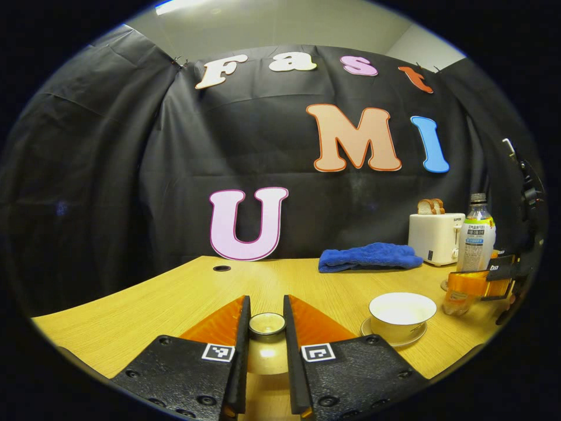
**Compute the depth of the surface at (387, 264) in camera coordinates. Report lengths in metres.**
0.425 m

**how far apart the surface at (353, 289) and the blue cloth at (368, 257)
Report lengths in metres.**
0.137 m

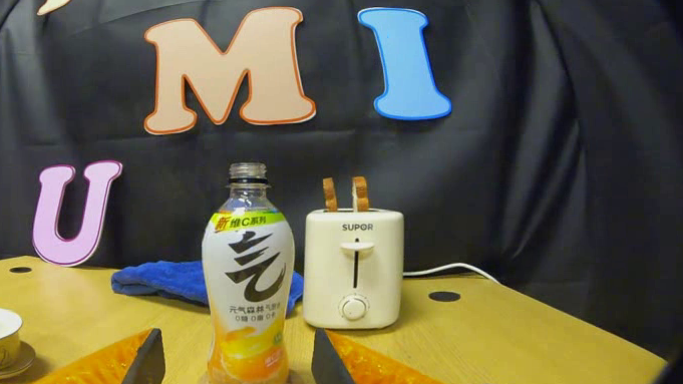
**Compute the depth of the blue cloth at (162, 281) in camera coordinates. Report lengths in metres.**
0.406 m

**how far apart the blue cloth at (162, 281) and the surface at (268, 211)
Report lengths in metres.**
0.321 m

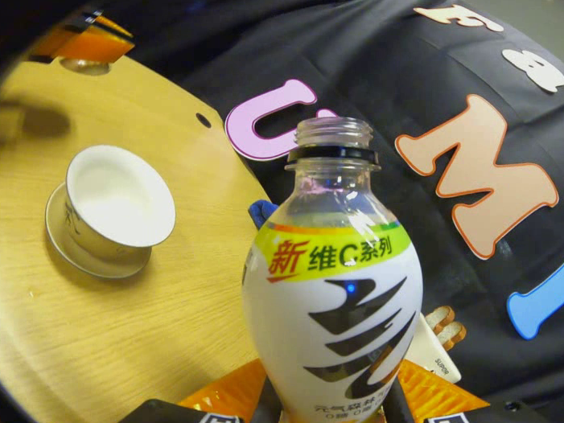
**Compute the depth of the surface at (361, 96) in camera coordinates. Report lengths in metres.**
0.659 m

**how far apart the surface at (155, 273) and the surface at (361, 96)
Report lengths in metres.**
0.708 m

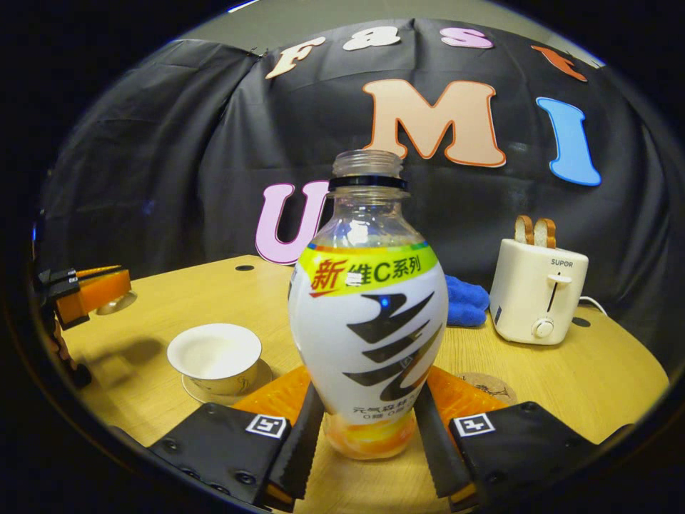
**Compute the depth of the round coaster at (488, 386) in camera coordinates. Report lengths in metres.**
0.176 m

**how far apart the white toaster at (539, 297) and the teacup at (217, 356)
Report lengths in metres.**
0.397 m

